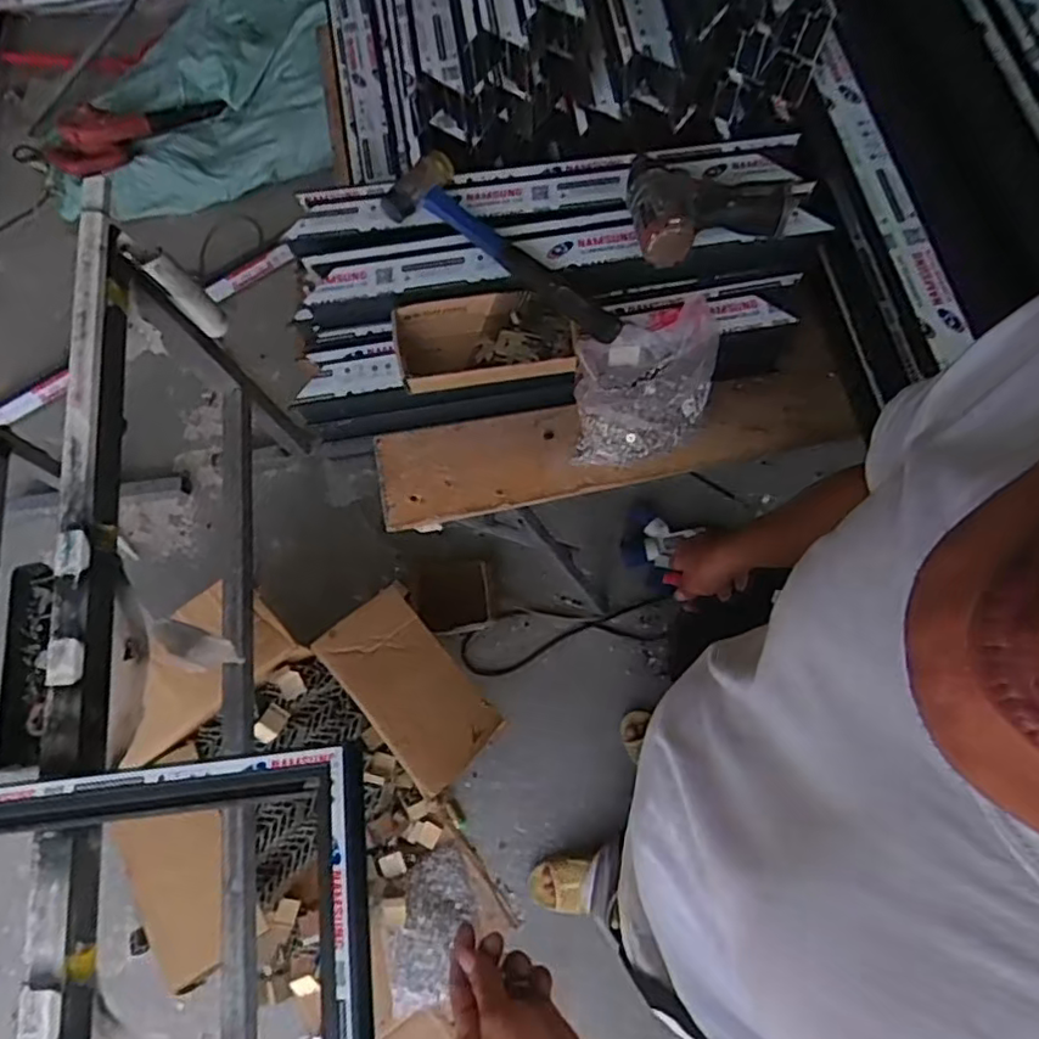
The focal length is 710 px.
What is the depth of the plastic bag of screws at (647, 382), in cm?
81.4
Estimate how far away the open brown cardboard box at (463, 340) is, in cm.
80.5
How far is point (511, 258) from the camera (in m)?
0.75
